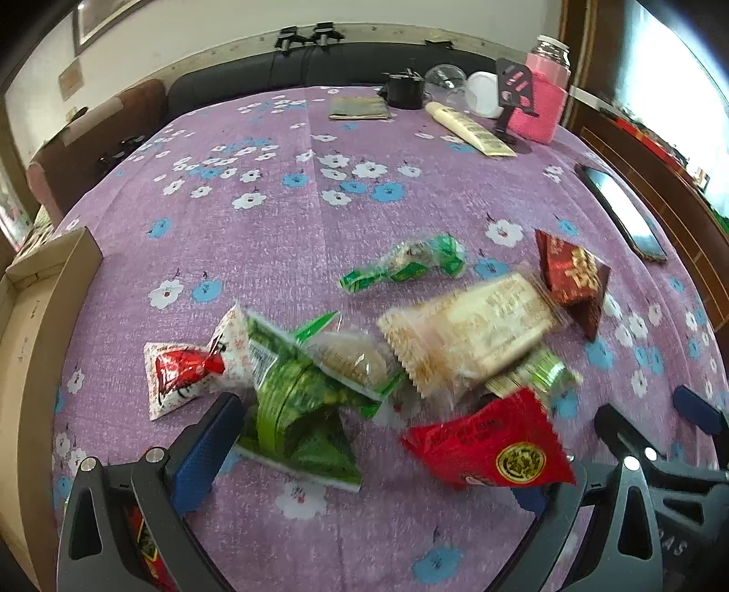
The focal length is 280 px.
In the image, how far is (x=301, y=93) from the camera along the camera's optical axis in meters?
0.402

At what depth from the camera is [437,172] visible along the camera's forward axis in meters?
0.217

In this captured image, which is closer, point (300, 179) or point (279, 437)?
point (279, 437)

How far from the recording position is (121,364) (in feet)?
0.387

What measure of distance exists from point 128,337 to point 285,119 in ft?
1.125

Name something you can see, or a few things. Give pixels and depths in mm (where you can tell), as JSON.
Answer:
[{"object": "green candy", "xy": [406, 267], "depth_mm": 138}, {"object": "dark red pouch", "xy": [572, 273], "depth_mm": 118}, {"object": "gold seal", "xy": [521, 462], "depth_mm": 54}, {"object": "green packet", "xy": [296, 410], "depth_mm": 85}, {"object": "red-and-white packet", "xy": [182, 374], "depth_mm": 100}, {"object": "cardboard box", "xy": [28, 319]}]

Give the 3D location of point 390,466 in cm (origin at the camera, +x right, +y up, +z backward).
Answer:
(1.2, -6.0, -9.8)

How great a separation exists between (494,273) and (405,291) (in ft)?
0.194

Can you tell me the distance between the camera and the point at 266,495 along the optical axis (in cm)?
9.0

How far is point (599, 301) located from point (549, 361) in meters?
0.057

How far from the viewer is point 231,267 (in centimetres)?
15.5

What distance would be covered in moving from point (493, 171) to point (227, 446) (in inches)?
11.62

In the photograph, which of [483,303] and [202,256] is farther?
[202,256]

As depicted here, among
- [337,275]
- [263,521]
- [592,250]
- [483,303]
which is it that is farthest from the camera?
[592,250]

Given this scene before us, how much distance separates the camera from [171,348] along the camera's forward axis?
4.24 inches

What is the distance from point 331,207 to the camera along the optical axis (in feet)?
0.602

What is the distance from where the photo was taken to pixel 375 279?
14.1cm

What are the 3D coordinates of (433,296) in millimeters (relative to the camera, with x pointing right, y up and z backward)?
(39, 9, -144)
